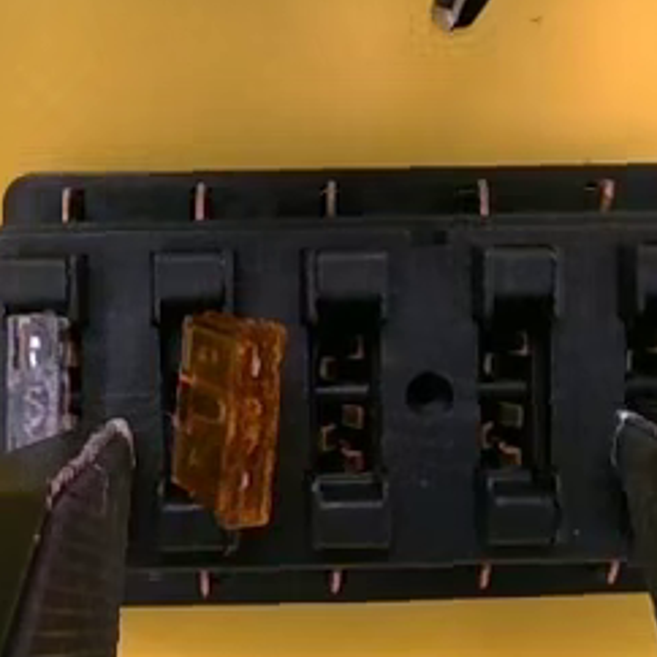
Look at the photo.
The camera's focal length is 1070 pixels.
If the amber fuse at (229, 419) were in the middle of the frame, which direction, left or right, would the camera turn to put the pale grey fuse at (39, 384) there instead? left
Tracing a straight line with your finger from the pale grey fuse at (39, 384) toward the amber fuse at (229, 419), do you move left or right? right
